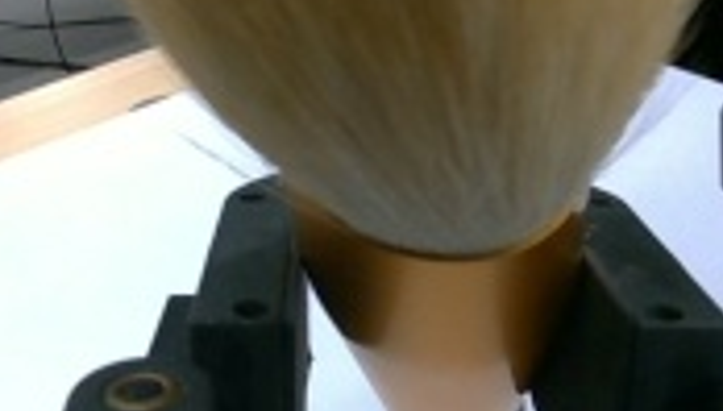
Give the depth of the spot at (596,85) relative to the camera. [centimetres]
7.0
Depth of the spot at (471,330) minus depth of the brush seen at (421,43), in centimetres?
2.4
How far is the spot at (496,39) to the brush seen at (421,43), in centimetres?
0.5
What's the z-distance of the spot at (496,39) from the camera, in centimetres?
6.3
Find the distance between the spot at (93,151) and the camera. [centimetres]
45.5
